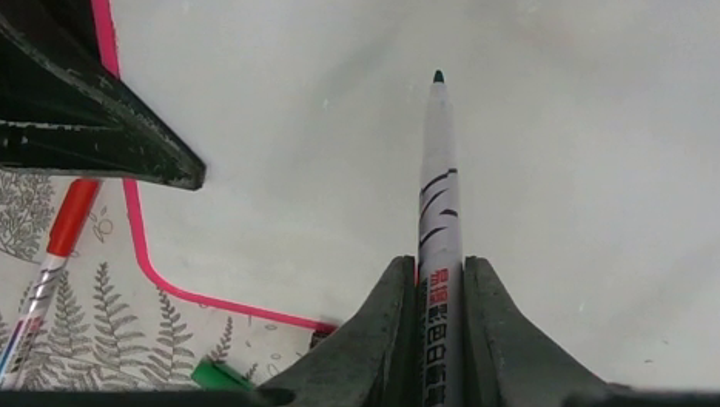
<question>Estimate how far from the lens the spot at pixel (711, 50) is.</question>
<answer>Roughly 20.1 centimetres</answer>
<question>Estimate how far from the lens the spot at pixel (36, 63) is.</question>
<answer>Roughly 24.9 centimetres</answer>
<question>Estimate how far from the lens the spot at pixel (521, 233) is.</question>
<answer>Roughly 27.1 centimetres</answer>
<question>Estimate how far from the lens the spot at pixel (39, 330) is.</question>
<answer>Roughly 36.8 centimetres</answer>
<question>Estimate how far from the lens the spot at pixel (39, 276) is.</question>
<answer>Roughly 36.1 centimetres</answer>
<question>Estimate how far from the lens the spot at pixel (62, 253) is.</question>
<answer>Roughly 36.2 centimetres</answer>
